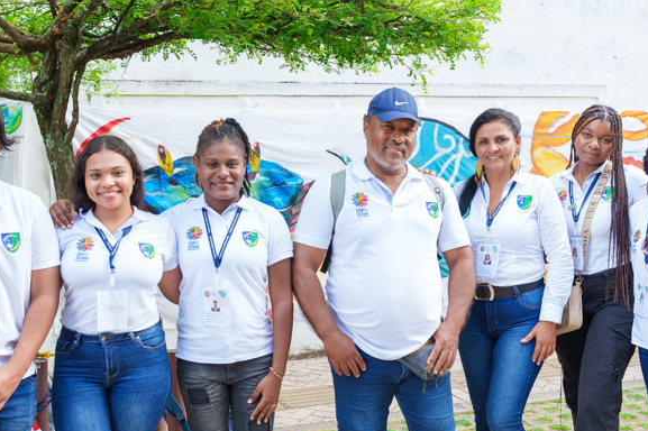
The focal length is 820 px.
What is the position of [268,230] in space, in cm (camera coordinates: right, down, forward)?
(-24, 7, 360)

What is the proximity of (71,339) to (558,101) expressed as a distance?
7.59 metres

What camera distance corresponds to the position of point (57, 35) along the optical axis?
4.47 m

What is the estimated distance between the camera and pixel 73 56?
4.53 m

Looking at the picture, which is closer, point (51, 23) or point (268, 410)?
point (268, 410)

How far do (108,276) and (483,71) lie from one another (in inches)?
281

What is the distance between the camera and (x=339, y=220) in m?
3.58

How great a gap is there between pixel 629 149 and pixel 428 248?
21.5 feet

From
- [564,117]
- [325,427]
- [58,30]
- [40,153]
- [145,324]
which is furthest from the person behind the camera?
[564,117]

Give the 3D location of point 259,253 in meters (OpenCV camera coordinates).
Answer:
(-0.27, 0.17, 3.55)

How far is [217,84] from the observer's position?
8.50 m

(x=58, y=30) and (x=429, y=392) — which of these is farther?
(x=58, y=30)

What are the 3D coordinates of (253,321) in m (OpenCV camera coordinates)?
(-0.30, 0.46, 3.51)

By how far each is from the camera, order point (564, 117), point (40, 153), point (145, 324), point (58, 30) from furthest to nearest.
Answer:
point (564, 117) → point (40, 153) → point (58, 30) → point (145, 324)

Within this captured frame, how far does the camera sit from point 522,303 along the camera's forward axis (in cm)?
375

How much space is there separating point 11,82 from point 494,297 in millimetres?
4443

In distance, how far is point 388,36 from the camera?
4.33m

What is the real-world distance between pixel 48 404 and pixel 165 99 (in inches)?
168

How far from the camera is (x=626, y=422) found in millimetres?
5892

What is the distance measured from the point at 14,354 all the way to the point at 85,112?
471 centimetres

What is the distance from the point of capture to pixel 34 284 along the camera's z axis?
3.26 metres

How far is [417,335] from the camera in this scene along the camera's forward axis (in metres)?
3.52
